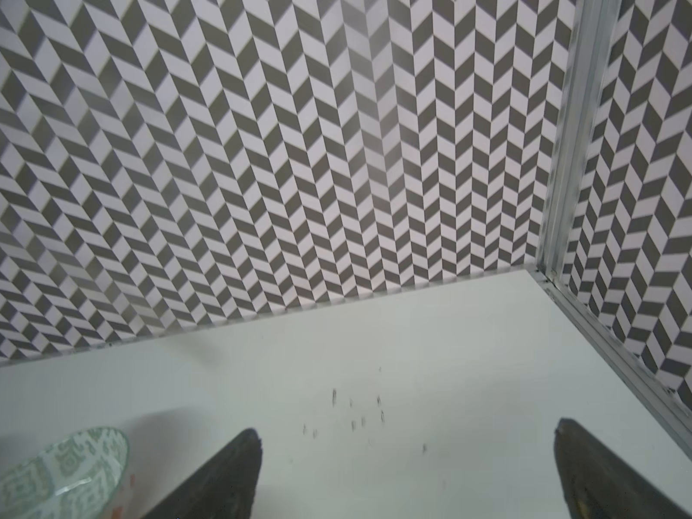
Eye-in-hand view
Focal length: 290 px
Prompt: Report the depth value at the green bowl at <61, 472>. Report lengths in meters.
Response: 0.288

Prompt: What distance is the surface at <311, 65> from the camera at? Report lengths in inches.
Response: 14.2

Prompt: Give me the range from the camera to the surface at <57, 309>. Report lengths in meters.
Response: 0.508

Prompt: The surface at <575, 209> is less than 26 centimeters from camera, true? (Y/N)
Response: N

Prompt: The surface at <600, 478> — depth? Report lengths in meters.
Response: 0.053

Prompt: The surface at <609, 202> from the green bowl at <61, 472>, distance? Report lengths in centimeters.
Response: 62.5

